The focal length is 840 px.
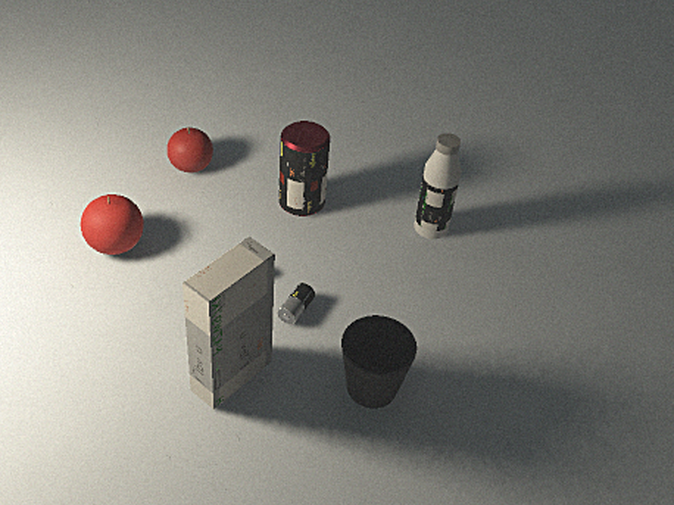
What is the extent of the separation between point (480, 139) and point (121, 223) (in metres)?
0.589

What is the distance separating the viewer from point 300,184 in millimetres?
1129

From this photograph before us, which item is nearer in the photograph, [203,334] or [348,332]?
[203,334]

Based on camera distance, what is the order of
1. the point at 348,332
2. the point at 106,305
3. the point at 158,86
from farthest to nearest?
1. the point at 158,86
2. the point at 106,305
3. the point at 348,332

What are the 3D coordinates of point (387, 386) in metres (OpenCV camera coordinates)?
(0.055, 0.145, 0.918)

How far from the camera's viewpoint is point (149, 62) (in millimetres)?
1418

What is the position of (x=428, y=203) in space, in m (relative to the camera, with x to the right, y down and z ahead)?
(0.123, -0.065, 1.122)

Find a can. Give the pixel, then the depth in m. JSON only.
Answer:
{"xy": [303, 168], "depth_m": 1.109}

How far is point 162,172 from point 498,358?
54.6 centimetres

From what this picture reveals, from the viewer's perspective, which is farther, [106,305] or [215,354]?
[106,305]

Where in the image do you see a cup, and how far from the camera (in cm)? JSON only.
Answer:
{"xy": [377, 354], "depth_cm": 98.3}

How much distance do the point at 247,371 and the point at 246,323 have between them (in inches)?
3.44

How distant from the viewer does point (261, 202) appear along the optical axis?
3.903 ft

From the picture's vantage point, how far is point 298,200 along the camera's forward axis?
1150 millimetres

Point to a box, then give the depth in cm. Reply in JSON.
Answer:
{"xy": [230, 320], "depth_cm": 86.5}

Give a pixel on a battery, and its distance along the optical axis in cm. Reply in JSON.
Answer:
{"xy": [296, 304], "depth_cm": 102.8}

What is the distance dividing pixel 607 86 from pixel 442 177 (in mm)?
545

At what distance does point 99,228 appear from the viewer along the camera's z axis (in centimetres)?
104.6

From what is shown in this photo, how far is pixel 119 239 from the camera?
1055 millimetres

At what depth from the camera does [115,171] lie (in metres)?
1.214

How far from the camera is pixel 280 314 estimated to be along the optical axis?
1.031 m
